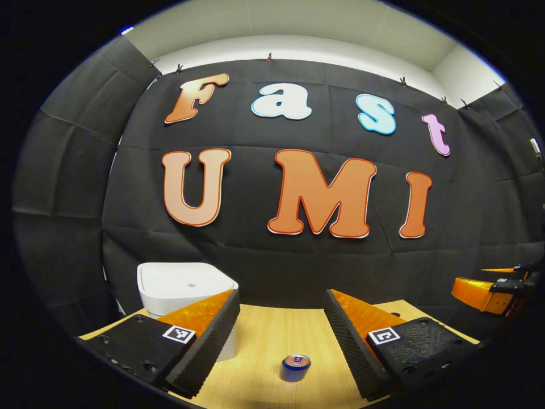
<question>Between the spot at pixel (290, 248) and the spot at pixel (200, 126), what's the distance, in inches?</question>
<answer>26.1</answer>
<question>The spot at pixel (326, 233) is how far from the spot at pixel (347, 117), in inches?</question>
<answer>20.7</answer>
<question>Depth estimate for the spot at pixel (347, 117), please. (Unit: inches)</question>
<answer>24.1</answer>
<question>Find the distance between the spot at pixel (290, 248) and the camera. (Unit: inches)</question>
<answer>24.4</answer>
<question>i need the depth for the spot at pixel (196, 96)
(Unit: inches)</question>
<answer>26.5</answer>
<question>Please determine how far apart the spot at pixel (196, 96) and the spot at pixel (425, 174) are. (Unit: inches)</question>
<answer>44.9</answer>
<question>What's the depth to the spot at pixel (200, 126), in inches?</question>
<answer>25.9</answer>
